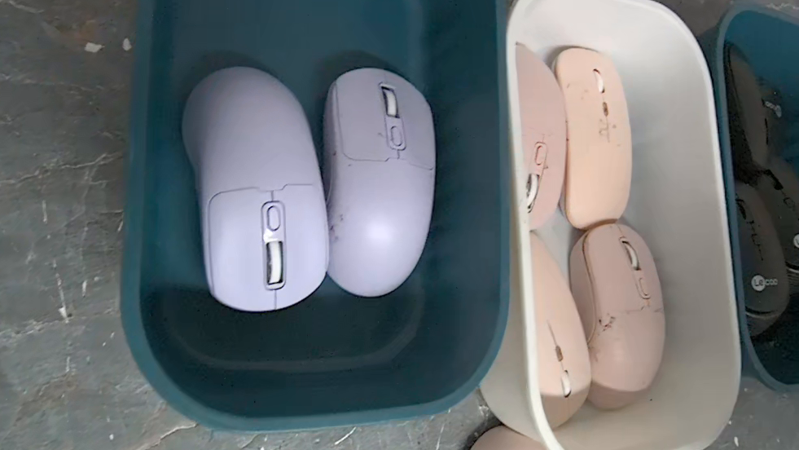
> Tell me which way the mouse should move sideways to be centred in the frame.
right
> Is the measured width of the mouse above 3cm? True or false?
true
